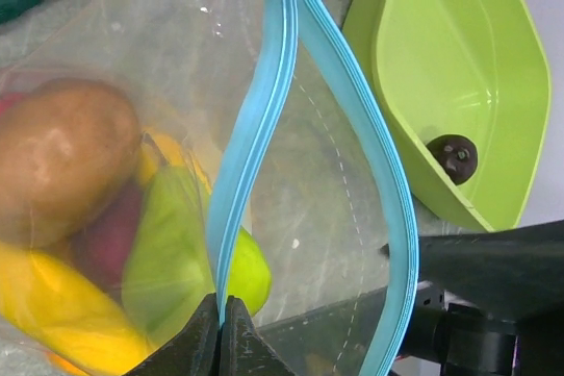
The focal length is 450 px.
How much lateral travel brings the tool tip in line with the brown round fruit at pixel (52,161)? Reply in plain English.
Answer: 73 mm left, more or less.
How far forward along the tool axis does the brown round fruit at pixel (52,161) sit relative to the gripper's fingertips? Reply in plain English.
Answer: 62 mm forward.
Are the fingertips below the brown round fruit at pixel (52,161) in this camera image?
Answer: Yes.
